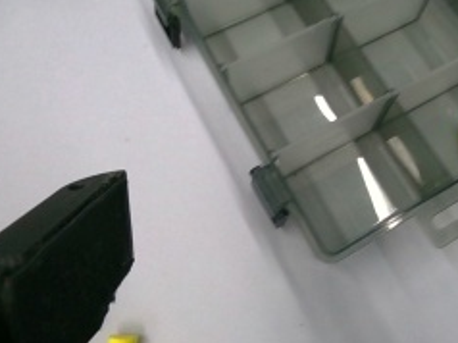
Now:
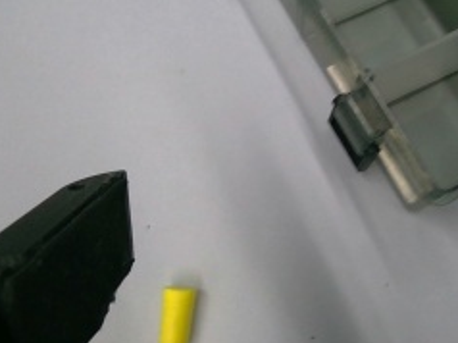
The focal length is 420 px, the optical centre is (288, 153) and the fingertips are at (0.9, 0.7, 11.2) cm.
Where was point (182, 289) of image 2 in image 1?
[125, 336]
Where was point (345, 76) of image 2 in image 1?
[259, 150]
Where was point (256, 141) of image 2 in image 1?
[191, 202]
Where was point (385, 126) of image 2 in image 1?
[288, 196]
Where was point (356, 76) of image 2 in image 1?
[267, 151]
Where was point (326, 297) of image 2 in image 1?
[250, 337]
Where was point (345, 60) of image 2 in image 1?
[258, 137]
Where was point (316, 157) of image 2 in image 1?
[242, 214]
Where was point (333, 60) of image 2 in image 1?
[251, 135]
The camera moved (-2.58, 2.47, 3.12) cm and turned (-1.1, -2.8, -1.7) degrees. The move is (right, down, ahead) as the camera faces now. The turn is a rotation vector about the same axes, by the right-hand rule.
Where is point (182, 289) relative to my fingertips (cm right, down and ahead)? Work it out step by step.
Same point in image 1: (125, 336)
Lens distortion: small
Without the rotation = (125, 336) rotated by (1.1, 2.8, 1.7) degrees = (144, 319)
Disparity in x = 144 - 182 = -38 px
Pixels from centre = 144 - 288 = -144 px
Depth = (focal length * move right - pixels from centre * move ahead) / disparity = (420 * (-2.58) - (-144) * 3.12) / (-38) = (-1083.6 - (-449.28)) / (-38) = -634.32 / (-38) = 16.7 cm
Right of the camera = (x - centre x) * depth / focal length = (182 - 288) * 16.7 / 420 = -4.2 cm
Down from the camera = (y - centre y) * depth / focal length = (289 - 153) * 16.7 / 420 = 5.4 cm
From the fingertips = (right, down, depth) - fingertips = (-4.2, 5.4, 16.7) - (0.9, 0.7, 11.2) = (-5.1, 4.7, 5.5) cm
Between the fingers? no
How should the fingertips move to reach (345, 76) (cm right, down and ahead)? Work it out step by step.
Same point in image 1: (259, 150)
Lens distortion: small
Without the rotation = (259, 150) rotated by (1.1, 2.8, 1.7) degrees = (280, 141)
Disparity in x = 280 - 345 = -65 px
Pixels from centre = 280 - 288 = -8 px
Depth = (focal length * move right - pixels from centre * move ahead) / disparity = (420 * (-2.58) - (-8) * 3.12) / (-65) = (-1083.6 - (-24.96)) / (-65) = -1058.64 / (-65) = 16.3 cm
Right of the camera = (x - centre x) * depth / focal length = (345 - 288) * 16.3 / 420 = 2.2 cm
Down from the camera = (y - centre y) * depth / focal length = (76 - 153) * 16.3 / 420 = -3.0 cm
From the fingertips = (right, down, depth) - fingertips = (2.2, -3.0, 16.3) - (0.9, 0.7, 11.2) = (1.3, -3.7, 5.1) cm
Between the fingers? no
